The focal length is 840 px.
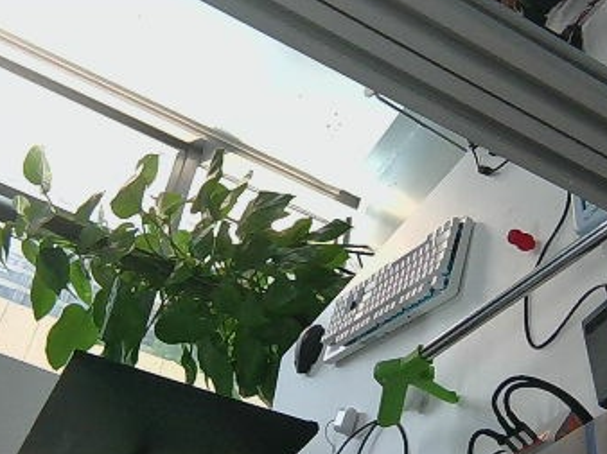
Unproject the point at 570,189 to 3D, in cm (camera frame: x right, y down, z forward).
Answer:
(14.5, -2.1, 45.0)

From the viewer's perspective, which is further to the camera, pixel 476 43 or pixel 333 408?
pixel 333 408

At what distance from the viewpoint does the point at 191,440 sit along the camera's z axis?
110.3 cm

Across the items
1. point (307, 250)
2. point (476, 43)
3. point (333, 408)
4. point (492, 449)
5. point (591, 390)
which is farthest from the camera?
point (307, 250)

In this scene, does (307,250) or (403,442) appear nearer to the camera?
(403,442)

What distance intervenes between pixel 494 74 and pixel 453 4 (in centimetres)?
4.0

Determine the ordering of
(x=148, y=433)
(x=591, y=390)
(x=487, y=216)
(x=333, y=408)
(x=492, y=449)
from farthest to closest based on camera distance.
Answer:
(x=333, y=408) > (x=487, y=216) > (x=148, y=433) > (x=492, y=449) > (x=591, y=390)

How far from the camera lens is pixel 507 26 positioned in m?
0.404

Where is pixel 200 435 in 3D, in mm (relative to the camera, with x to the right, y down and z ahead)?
(-135, 273, 1087)

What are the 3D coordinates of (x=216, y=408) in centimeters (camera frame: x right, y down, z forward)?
(-10.8, 22.6, 103.2)

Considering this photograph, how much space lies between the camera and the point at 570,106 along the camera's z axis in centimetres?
41.8

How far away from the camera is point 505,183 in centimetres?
115.7

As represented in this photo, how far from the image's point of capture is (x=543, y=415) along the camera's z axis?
2.699 feet

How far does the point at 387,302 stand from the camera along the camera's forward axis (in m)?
1.290

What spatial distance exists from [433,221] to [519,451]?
0.596 meters

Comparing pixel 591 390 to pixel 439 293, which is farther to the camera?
pixel 439 293

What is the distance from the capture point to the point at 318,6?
1.303 ft

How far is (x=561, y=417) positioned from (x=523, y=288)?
13.9 cm

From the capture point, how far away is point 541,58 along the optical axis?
400 mm

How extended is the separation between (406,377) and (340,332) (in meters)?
0.458

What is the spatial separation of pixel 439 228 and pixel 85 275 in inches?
85.35

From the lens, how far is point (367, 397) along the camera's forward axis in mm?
1298

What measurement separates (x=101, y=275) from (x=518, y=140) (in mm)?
2809
